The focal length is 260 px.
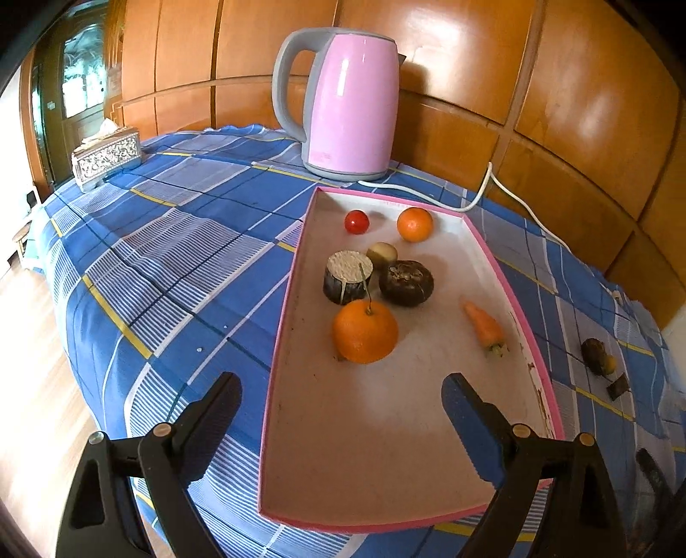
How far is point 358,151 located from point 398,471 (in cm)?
37.9

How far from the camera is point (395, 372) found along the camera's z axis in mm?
168

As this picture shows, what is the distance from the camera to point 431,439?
0.138 meters

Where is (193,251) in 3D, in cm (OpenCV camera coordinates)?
(-14.4, -4.6, 22.6)

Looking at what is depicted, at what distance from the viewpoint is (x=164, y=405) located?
131 mm

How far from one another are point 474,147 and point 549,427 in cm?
49.2

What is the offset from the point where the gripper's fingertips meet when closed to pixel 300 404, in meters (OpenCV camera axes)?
(-0.023, 0.027, 0.015)

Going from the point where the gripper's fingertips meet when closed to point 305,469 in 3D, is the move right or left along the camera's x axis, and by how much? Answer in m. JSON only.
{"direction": "left", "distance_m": 0.018}

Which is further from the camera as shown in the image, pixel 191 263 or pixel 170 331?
pixel 191 263

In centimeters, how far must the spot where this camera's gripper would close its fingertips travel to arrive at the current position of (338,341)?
2.9

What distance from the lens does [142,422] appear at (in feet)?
0.411

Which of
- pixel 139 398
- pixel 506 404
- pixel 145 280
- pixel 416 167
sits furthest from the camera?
pixel 416 167

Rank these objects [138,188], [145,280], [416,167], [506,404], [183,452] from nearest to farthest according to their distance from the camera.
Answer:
[183,452]
[506,404]
[145,280]
[138,188]
[416,167]

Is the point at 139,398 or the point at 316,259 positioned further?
the point at 316,259

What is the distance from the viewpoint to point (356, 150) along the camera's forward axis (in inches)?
13.33

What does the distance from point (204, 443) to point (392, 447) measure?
0.348 feet

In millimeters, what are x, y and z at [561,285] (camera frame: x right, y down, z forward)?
(344, -21, 303)

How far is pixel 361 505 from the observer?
4.25 inches

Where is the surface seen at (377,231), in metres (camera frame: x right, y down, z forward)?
(0.040, -0.073, 0.279)

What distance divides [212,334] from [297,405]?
0.255 ft

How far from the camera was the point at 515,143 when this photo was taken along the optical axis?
35.8 cm

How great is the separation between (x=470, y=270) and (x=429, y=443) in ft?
0.626

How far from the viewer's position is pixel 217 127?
0.614 meters

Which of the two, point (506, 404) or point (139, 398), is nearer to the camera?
point (139, 398)

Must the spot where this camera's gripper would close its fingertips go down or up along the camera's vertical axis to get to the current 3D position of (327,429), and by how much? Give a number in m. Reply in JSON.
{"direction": "down", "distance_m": 0.039}

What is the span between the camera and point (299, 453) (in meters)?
0.125

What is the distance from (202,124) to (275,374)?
86.8 cm
